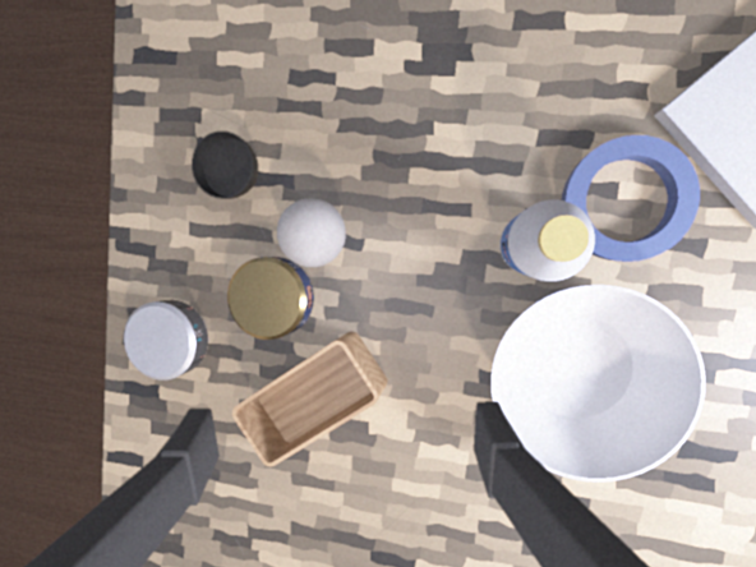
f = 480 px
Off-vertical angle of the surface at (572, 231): 90°
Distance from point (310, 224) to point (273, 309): 4 inches
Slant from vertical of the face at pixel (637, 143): 90°
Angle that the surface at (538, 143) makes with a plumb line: 90°
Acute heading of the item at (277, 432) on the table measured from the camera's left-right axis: 34°
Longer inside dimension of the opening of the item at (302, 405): 5 inches
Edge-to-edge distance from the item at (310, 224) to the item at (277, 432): 3 inches
